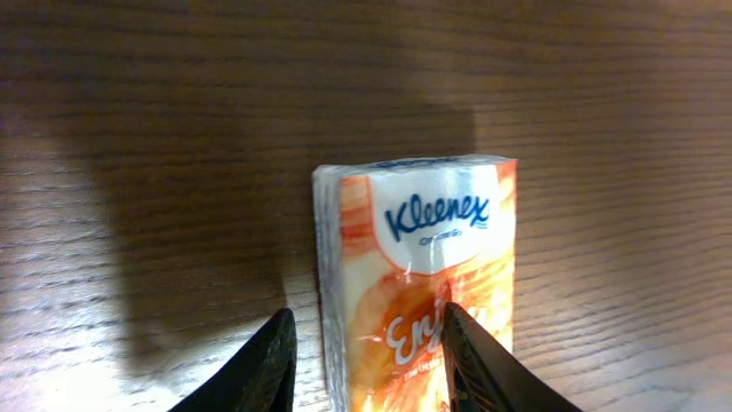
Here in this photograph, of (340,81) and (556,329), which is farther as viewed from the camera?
(556,329)

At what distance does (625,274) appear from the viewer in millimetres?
156

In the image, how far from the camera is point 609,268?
0.499ft

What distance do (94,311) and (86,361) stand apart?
0.01 metres

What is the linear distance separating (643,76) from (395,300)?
138mm

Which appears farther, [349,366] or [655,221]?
[655,221]

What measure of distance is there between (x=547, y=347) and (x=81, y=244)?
15.8 cm

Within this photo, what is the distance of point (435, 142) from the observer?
0.378 ft

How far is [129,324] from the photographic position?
0.09m

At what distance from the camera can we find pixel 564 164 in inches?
5.33

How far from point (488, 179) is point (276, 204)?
0.184 feet

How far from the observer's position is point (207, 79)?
90 millimetres

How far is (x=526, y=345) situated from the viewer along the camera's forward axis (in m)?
0.14

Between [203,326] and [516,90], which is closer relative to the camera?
[203,326]

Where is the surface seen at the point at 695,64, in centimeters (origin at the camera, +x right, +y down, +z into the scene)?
(14.0, -5.9, 15.5)

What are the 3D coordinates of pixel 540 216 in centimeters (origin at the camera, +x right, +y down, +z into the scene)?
(6.5, 0.5, 13.5)

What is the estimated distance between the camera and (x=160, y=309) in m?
0.09

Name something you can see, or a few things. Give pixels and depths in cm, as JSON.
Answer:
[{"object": "wood table", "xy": [138, 136], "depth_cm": 8.7}]
